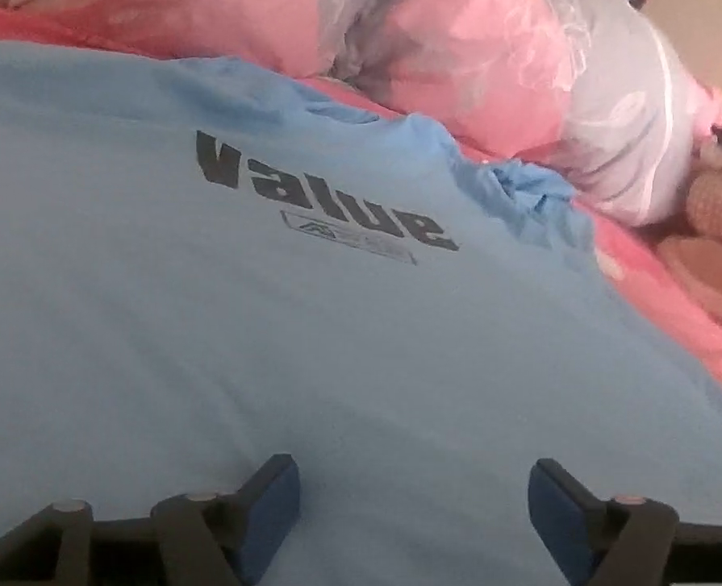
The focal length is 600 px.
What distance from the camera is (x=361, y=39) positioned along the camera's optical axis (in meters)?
0.573

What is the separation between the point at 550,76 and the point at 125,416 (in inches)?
22.10

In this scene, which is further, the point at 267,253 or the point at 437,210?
the point at 437,210

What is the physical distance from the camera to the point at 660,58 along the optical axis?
62.0 cm

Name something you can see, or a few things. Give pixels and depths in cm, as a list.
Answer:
- light blue T-shirt [101,295]: 17.9 cm

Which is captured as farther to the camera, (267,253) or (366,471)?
(267,253)

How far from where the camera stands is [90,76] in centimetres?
28.9

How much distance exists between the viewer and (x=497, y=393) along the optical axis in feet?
0.778

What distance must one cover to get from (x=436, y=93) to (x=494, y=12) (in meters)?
0.106

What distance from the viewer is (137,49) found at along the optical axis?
41.9cm

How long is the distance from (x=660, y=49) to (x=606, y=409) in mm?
552

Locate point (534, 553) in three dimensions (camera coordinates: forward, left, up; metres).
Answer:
(0.165, -0.052, -0.079)

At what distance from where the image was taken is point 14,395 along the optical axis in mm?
130

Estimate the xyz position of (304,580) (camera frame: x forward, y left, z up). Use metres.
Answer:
(0.127, 0.014, -0.066)

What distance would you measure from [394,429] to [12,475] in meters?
0.118

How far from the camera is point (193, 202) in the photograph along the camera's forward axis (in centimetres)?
26.4

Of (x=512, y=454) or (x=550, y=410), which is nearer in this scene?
(x=512, y=454)

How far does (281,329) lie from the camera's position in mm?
212
